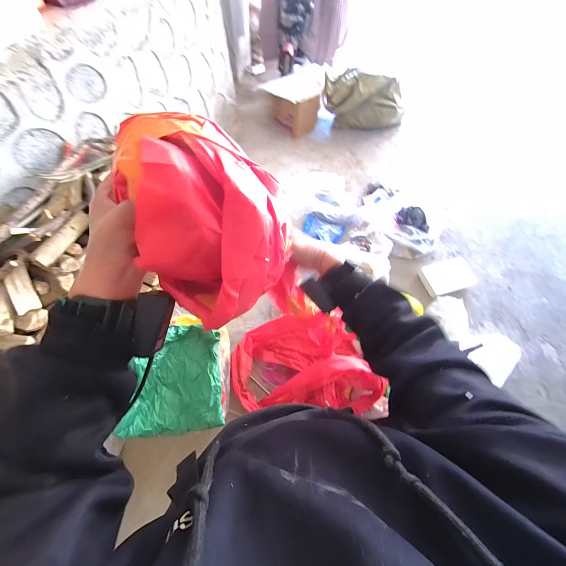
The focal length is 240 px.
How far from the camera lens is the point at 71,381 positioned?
0.691 feet

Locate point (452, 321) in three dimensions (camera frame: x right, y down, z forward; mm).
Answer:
(924, 210, 1311)

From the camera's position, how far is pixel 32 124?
89.7 cm

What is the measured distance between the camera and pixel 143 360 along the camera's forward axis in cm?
102.1

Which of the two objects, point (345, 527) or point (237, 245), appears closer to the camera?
point (345, 527)

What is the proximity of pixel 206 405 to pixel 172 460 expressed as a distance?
492 millimetres

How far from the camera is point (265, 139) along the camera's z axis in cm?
255.0

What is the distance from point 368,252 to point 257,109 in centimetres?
195.7

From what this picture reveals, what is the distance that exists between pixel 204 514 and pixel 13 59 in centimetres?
139.3

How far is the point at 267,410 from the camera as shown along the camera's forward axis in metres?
0.413

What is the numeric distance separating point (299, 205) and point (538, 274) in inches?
62.45

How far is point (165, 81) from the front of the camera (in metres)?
1.493

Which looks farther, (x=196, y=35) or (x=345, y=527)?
(x=196, y=35)

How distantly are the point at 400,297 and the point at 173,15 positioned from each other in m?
2.105

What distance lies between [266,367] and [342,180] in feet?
5.462

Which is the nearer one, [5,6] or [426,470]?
[426,470]

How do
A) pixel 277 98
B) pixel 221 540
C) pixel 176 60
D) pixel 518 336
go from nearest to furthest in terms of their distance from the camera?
pixel 221 540, pixel 518 336, pixel 176 60, pixel 277 98

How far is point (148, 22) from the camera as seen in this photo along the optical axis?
49.54 inches

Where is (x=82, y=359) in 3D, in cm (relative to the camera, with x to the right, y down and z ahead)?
(-18.1, 6.9, 21.8)

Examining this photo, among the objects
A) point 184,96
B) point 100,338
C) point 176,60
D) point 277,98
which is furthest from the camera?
point 277,98

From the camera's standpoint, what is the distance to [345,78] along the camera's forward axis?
219.2 cm

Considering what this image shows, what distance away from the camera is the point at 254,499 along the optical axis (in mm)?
192

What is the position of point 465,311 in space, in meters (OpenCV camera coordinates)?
(1.032, 0.162, 1.354)
